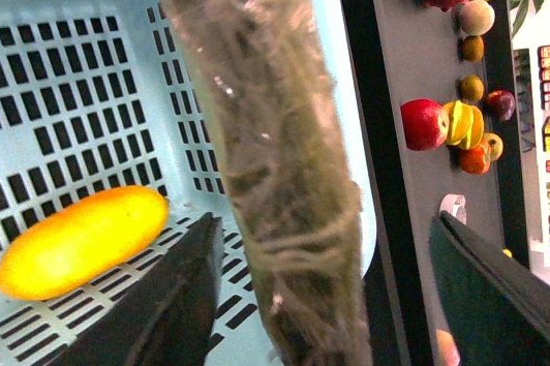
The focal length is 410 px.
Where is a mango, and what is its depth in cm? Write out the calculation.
Location: (82, 241)
Opposite edges: (62, 209), (100, 276)
Size in pixels = sqrt((100 - 62)^2 + (276 - 209)^2) = 77 px
Real size ≈ 5.6 cm
Depth = focal length * real size / size in pixels = 410 * 5.6 / 77 = 29.8 cm
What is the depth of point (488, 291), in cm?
7.6
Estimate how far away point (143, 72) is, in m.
0.366
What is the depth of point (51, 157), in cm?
31.8
